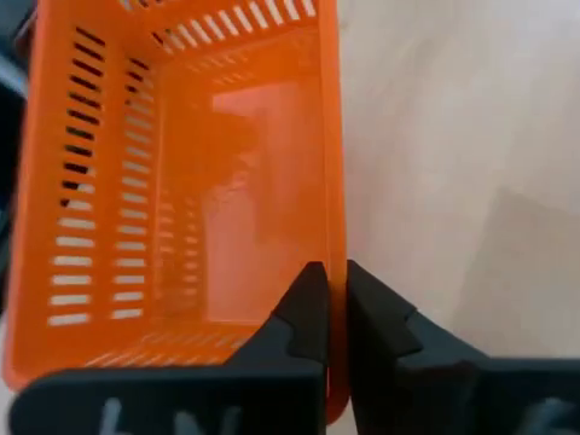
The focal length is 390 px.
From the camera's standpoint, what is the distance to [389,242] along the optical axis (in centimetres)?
16.7

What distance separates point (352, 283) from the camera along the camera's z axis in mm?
89

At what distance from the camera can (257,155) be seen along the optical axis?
0.177 metres

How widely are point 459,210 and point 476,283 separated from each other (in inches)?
1.22

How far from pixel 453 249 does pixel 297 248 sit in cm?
6.5

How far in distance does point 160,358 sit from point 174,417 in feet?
0.359

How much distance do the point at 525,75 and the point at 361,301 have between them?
15.7cm

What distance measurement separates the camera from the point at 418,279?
0.161 meters

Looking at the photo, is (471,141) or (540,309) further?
(471,141)

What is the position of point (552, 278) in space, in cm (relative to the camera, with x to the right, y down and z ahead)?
(10.3, 2.4, 15.1)

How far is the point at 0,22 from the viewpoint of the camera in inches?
6.49

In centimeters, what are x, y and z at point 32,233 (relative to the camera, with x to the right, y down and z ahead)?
(-8.6, 0.5, 13.2)

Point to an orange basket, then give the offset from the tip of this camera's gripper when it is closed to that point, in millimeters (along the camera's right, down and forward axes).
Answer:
(191, 206), offset (-58, -24, 71)

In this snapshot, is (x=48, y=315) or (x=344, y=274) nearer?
(x=344, y=274)

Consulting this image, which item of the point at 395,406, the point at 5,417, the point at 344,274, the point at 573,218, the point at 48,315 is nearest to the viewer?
the point at 395,406

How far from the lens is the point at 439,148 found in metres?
0.175

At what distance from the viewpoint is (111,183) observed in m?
0.164

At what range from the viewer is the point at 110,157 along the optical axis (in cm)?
16.4
